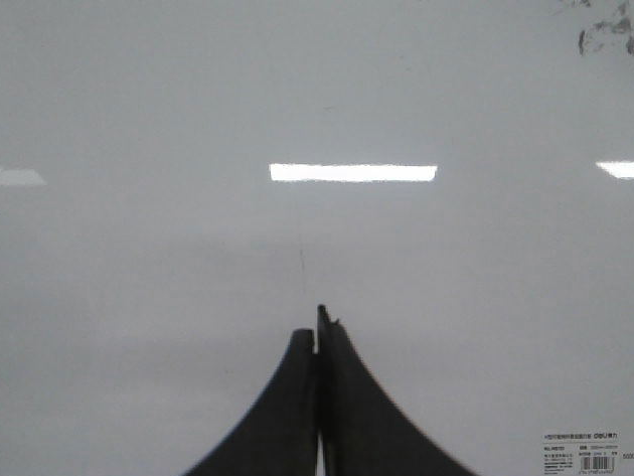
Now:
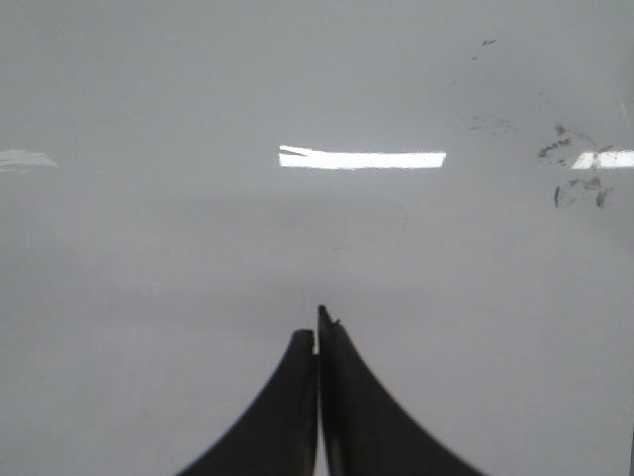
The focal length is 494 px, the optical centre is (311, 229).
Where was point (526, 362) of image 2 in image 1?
[553, 238]
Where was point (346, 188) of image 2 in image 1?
[338, 37]
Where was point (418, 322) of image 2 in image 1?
[424, 194]
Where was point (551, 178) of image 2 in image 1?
[574, 22]
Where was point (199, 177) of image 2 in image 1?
[165, 25]
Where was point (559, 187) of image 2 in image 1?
[583, 32]
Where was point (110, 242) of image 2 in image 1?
[60, 103]
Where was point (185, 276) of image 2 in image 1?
[149, 144]
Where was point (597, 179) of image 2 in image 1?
[625, 23]
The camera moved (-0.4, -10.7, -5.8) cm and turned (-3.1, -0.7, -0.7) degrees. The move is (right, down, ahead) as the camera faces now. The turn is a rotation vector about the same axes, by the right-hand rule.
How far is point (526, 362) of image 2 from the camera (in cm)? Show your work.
In image 1: (553, 238)
Lens distortion: small
With the camera's turn undone = (553, 238) rotated by (3.1, 0.7, 0.7) degrees = (561, 214)
Disparity in y = 214 - 362 = -148 px
Pixels from centre = 214 - 229 = -15 px
Depth = (focal length * move down - pixels from centre * move ahead) / disparity = (494 * (-10.7) - (-15) * (-5.8)) / (-148) = (-5285.8 - 87) / (-148) = -5372.8 / (-148) = 36.3 cm
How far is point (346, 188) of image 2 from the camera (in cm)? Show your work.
In image 1: (338, 37)
Lens distortion: small
With the camera's turn undone = (338, 37) rotated by (3.1, 0.7, 0.7) degrees = (347, 6)
Disparity in y = 6 - 188 = -182 px
Pixels from centre = 6 - 229 = -223 px
Depth = (focal length * move down - pixels from centre * move ahead) / disparity = (494 * (-10.7) - (-223) * (-5.8)) / (-182) = (-5285.8 - 1293.4) / (-182) = -6579.2 / (-182) = 36.1 cm
